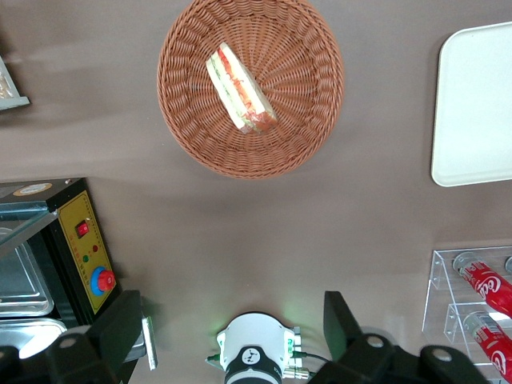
**Question:** How far do I need to slide sideways to line up with the round reddish-brown basket located at <282, 39>? Give it in inches.
**Answer:** Right 2.1 inches.

**Question:** i need the depth for the round reddish-brown basket located at <282, 39>
Give it in inches.
**Answer:** Approx. 19.4 inches.

**Question:** To aim the TCP right at the round reddish-brown basket located at <282, 39>, is that up or down in the image?
**Answer:** Up.

